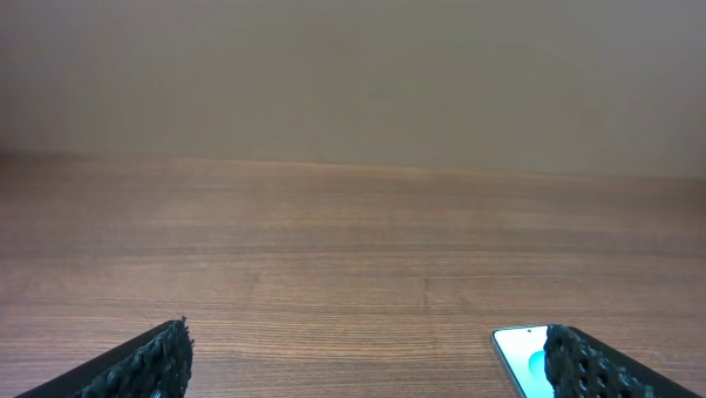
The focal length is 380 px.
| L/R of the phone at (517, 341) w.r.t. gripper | right |
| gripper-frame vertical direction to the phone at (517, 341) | down |
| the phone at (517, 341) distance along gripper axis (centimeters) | 16.2 |
